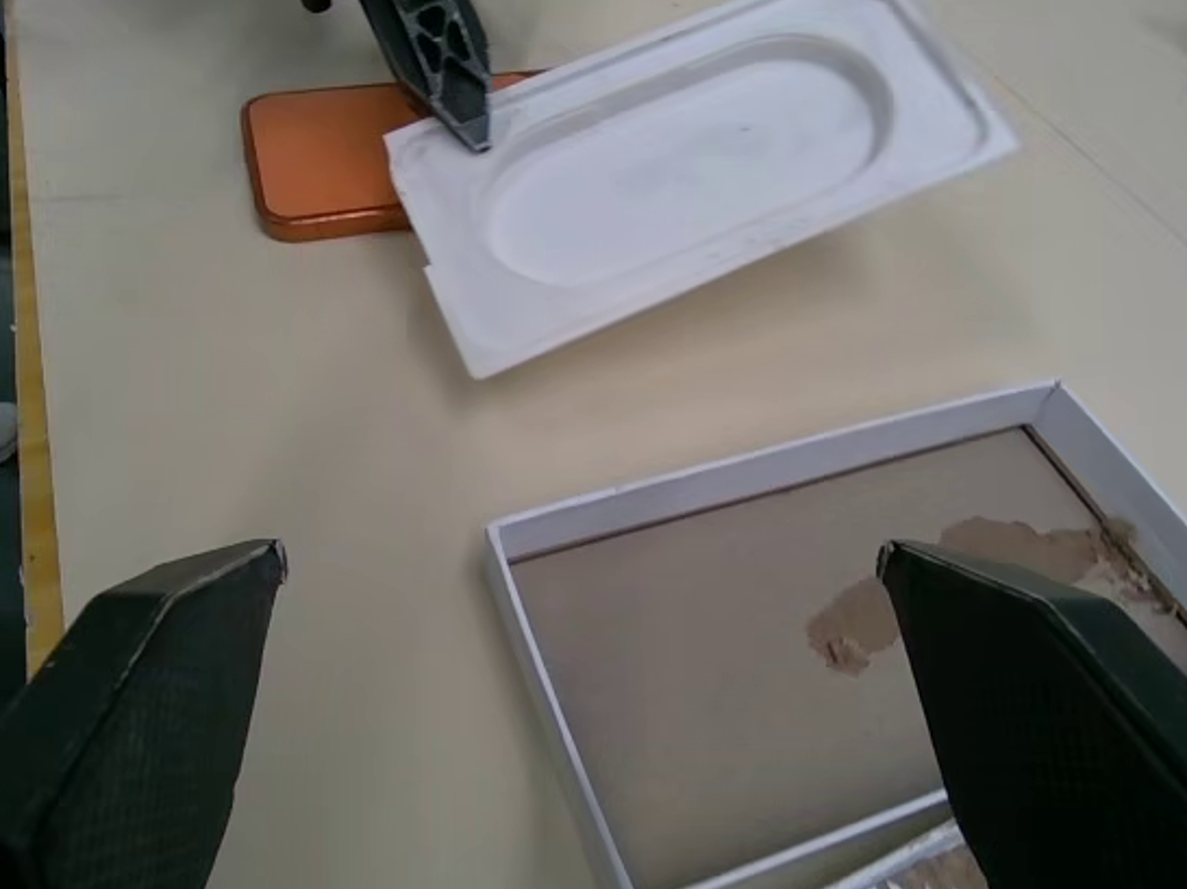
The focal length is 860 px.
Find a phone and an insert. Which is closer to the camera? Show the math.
Phone: pixel (318, 157), depth ≈ 29.9 cm
Insert: pixel (698, 157), depth ≈ 26.5 cm
Depths: 26.5 < 29.9
Answer: insert
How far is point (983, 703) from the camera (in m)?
0.08
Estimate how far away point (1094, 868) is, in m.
0.07
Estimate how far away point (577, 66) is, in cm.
27.8
